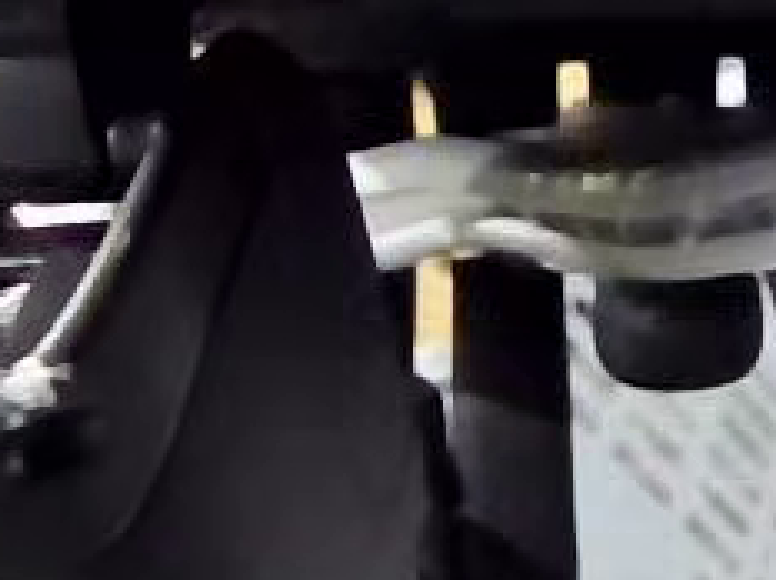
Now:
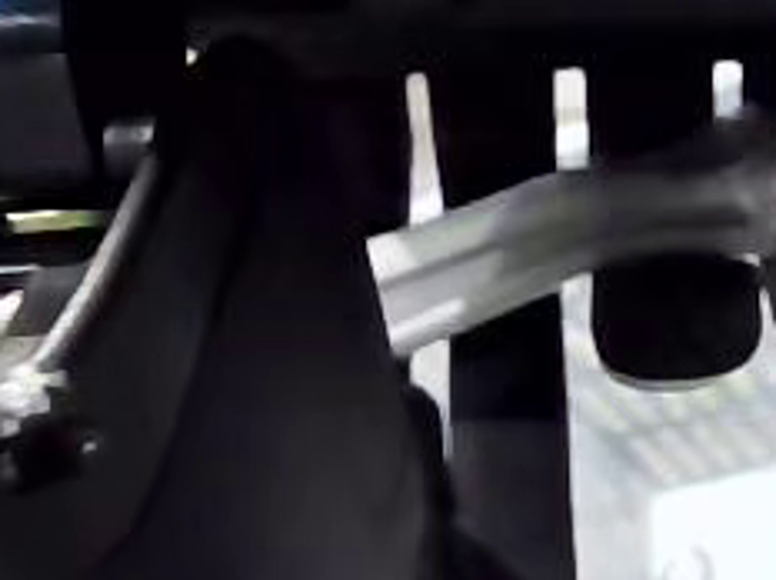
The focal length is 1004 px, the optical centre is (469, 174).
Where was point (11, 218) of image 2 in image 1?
moved
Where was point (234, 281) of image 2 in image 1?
on the gripper
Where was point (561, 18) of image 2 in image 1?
on the gripper
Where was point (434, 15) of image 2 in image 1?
on the gripper
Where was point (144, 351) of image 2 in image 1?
on the gripper
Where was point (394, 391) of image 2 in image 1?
on the gripper
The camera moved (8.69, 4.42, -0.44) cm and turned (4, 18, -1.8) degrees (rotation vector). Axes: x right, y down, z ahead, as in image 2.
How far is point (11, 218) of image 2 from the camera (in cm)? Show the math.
In image 1: it moved, so can't triangulate
Estimated depth: about 6.2 cm
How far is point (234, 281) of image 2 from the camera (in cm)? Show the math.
In image 1: it moves with the camera, so can't triangulate
Estimated depth: about 6.2 cm
